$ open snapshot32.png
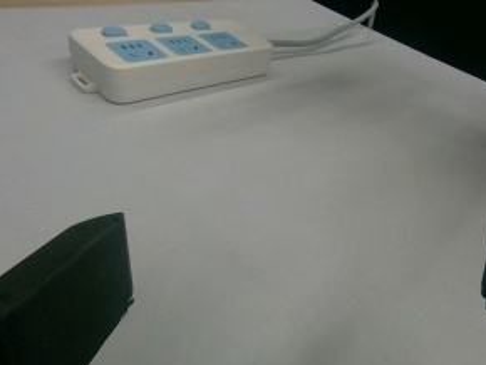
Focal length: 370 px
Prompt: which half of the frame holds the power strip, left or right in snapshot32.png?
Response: left

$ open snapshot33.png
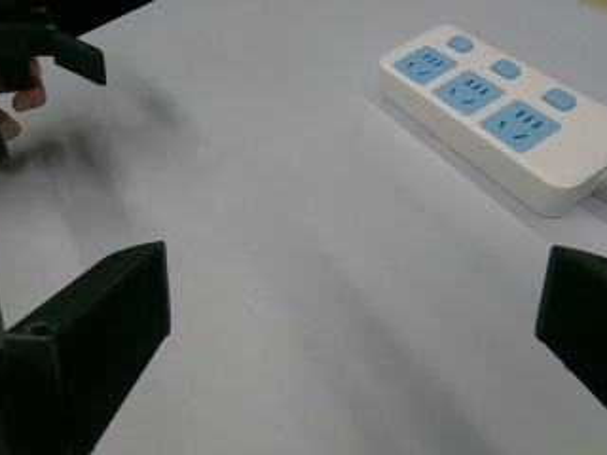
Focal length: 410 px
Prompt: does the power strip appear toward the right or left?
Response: right

